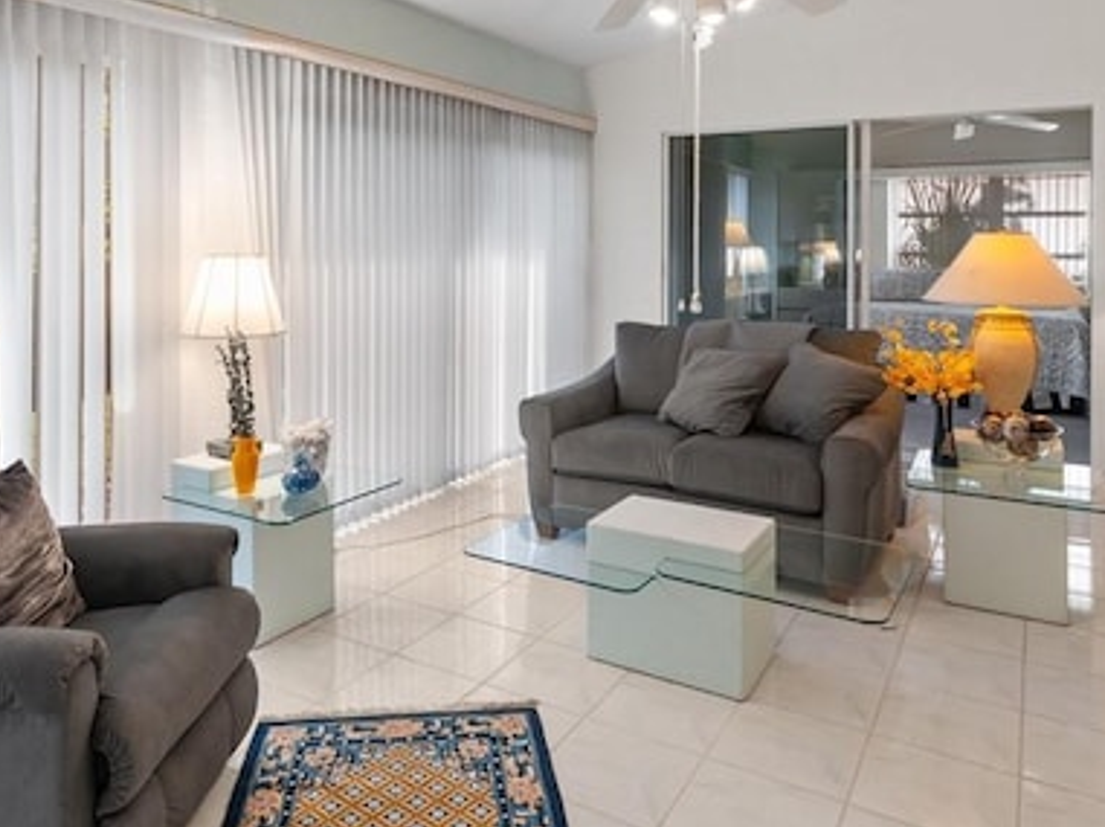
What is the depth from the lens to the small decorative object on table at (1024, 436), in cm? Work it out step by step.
Opposite edges: (974, 435), (1062, 435)
Actual span across the line of sight ≈ 33.8 cm
Apparent span = 1062 − 974 = 88 px
Focal length ≈ 890 px
Depth = focal length × actual span ÷ apparent span = 890 × 33.8 ÷ 88 = 341.8 cm
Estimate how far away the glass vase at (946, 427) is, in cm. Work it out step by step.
Opposite edges: (942, 394), (944, 468)
Actual span across the line of sight ≈ 27.9 cm
Apparent span = √((944 − 942)² + (468 − 394)²) = 74 px
Depth = focal length × actual span ÷ apparent span = 890 × 27.9 ÷ 74 = 335.6 cm
